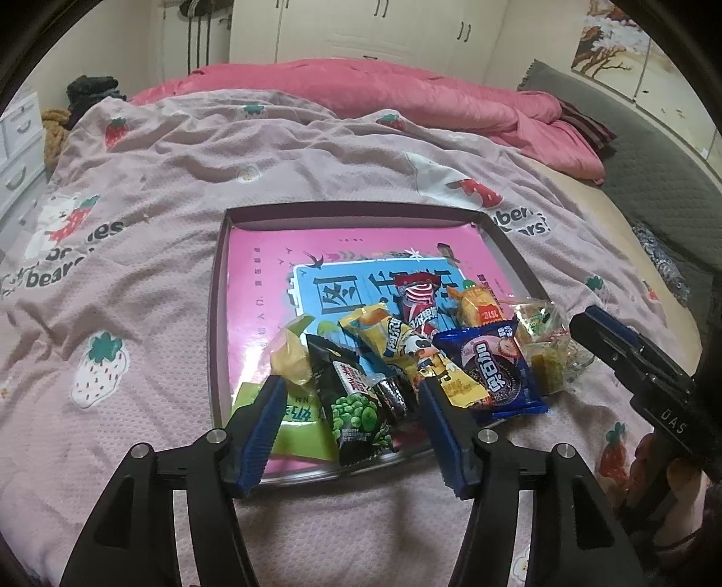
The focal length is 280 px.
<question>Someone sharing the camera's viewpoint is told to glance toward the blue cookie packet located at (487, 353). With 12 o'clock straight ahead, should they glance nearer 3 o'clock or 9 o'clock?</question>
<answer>3 o'clock</answer>
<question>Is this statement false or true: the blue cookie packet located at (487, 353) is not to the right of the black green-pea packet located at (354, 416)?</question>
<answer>false</answer>
